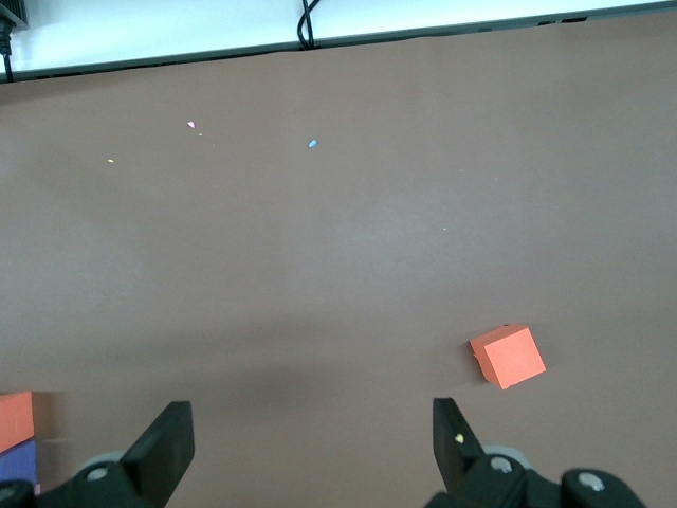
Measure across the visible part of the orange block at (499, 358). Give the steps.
Actual size: about 7.6 cm
Edge pixels: (480, 367), (535, 343)
Apparent size = sqrt((535 - 480)^2 + (367 - 343)^2) = 60 px
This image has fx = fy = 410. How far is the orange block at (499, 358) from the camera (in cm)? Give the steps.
Depth = focal length * actual size / apparent size = 410 * 7.6 / 60 = 51.9 cm
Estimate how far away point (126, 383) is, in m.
0.565
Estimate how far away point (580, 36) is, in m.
0.591
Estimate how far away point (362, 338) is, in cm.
57.0
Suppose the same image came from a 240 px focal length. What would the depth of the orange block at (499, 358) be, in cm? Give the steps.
Depth = focal length * actual size / apparent size = 240 * 7.6 / 60 = 30.4 cm
